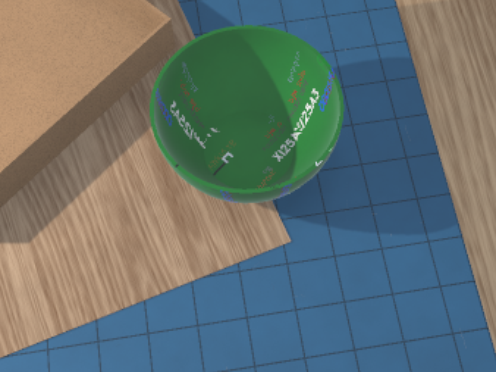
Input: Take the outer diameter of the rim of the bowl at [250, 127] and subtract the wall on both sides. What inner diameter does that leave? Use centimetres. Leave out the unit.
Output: 14.7
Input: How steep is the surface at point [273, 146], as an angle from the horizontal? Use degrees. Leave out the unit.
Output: 0
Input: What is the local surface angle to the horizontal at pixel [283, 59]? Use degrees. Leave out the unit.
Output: 71
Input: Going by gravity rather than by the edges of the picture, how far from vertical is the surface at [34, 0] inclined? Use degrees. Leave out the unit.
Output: 90
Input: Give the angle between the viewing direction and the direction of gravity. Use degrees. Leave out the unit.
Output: 26
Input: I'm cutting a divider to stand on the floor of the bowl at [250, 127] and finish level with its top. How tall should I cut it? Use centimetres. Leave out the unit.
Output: 7.5
